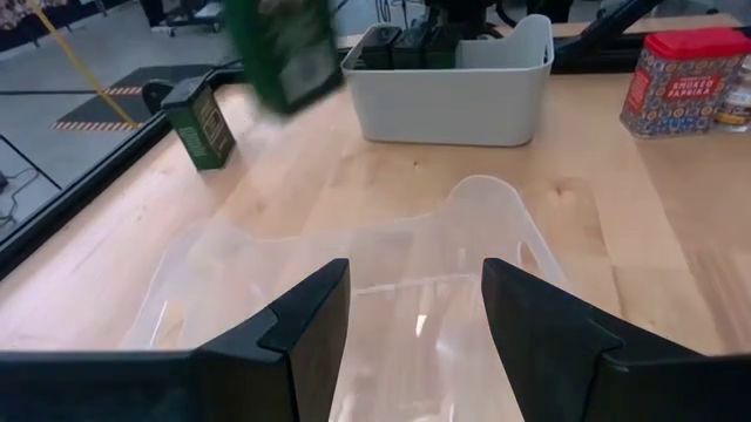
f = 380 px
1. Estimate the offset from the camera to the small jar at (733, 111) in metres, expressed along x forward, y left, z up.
0.330, -0.312, 0.090
